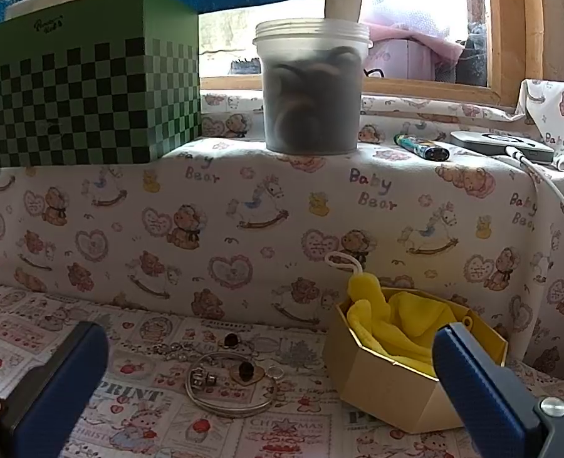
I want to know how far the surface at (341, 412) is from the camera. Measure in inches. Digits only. 8.8
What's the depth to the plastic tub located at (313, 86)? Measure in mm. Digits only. 271
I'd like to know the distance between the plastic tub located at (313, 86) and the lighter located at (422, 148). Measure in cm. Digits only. 9.9
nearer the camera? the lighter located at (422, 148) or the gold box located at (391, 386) gold box
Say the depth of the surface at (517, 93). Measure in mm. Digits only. 374
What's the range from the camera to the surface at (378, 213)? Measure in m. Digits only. 0.275
